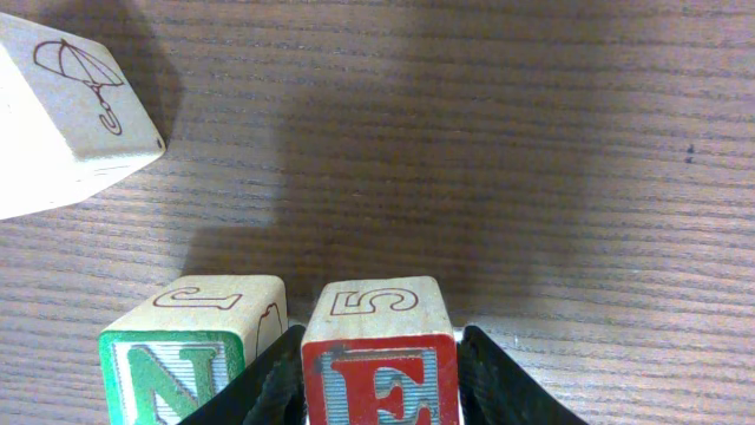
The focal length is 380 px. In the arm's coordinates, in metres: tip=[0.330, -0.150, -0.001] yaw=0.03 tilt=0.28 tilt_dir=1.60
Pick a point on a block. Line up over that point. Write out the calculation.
Block: pixel (186, 340)
Where the gripper would land: (377, 348)
Error right in the picture ≈ -0.037 m
Error up in the picture ≈ 0.013 m
Picture right, in the arm's axes = (cos(yaw), sin(yaw)) = (cos(0.03), sin(0.03)) = (1.000, 0.030)
Picture up, in the arm's axes = (-sin(yaw), cos(yaw)) = (-0.030, 1.000)
Move = error right * picture right + error up * picture up = -0.037 * (1.000, 0.030) + 0.013 * (-0.030, 1.000) = (-0.037, 0.012) m
New position = tip + move = (0.330, -0.150) + (-0.037, 0.012) = (0.293, -0.138) m
Distance to move = sqrt((-0.037)^2 + 0.012^2) = 0.039 m
Lined up before the move (within 0.02 m)? 0.039 >= 0.02, so no
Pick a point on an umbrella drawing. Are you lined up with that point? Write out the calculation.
Umbrella drawing: pixel (61, 58)
Where the gripper would land: (377, 348)
Error right in the picture ≈ -0.062 m
Error up in the picture ≈ 0.067 m
Picture right, in the arm's axes = (cos(yaw), sin(yaw)) = (cos(0.03), sin(0.03)) = (1.000, 0.030)
Picture up, in the arm's axes = (-sin(yaw), cos(yaw)) = (-0.030, 1.000)
Move = error right * picture right + error up * picture up = -0.062 * (1.000, 0.030) + 0.067 * (-0.030, 1.000) = (-0.064, 0.065) m
New position = tip + move = (0.330, -0.150) + (-0.064, 0.065) = (0.266, -0.085) m
Distance to move = sqrt((-0.064)^2 + 0.065^2) = 0.091 m
Lined up (within 0.02 m)? 0.091 >= 0.02, so no
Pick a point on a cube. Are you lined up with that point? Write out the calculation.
Cube: pixel (79, 136)
Where the gripper would land: (377, 348)
Error right in the picture ≈ -0.054 m
Error up in the picture ≈ 0.052 m
Picture right, in the arm's axes = (cos(yaw), sin(yaw)) = (cos(0.03), sin(0.03)) = (1.000, 0.030)
Picture up, in the arm's axes = (-sin(yaw), cos(yaw)) = (-0.030, 1.000)
Move = error right * picture right + error up * picture up = -0.054 * (1.000, 0.030) + 0.052 * (-0.030, 1.000) = (-0.056, 0.050) m
New position = tip + move = (0.330, -0.150) + (-0.056, 0.050) = (0.274, -0.100) m
Distance to move = sqrt((-0.056)^2 + 0.050^2) = 0.075 m
Lined up (within 0.02 m)? 0.075 >= 0.02, so no
